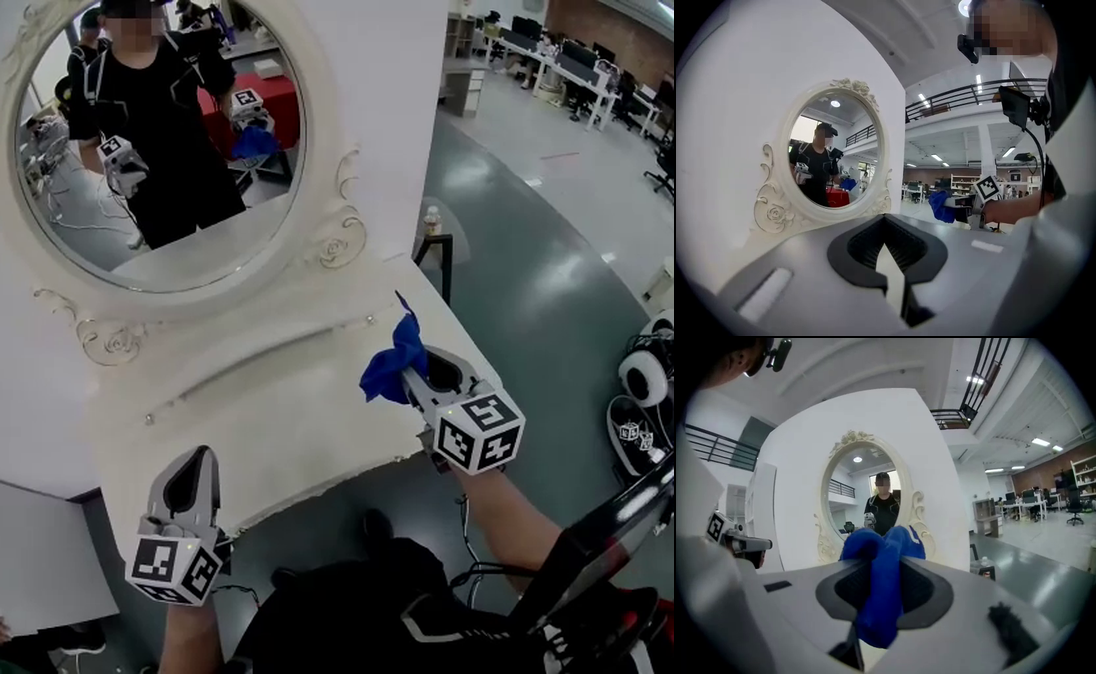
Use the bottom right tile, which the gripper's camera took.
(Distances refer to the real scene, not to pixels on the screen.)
The point at (950, 587) lies at a distance from the point at (870, 536) of about 8.0 centimeters.
In camera coordinates, the blue cloth at pixel (883, 588) has a depth of 8.5 centimeters.
In this image, the depth of the point at (952, 496) is roughly 40.1 centimeters.
